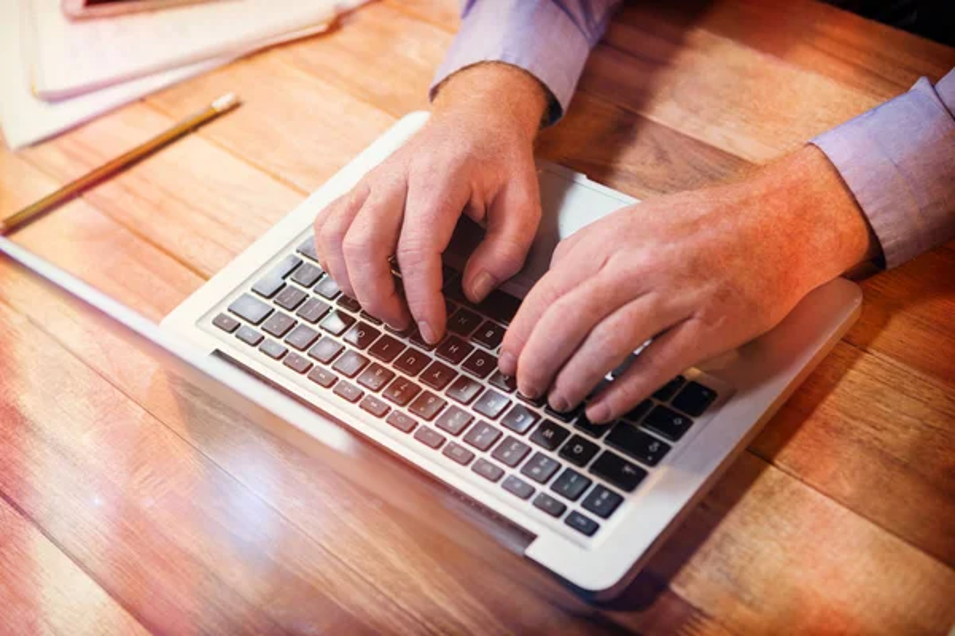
max dimension of the laptop key @ (637, 444) (inches): 1.2
length of the laptop trackpad (inches): 4.0
the silver laptop @ (478, 404) longest visible dimension (inches): 12.2
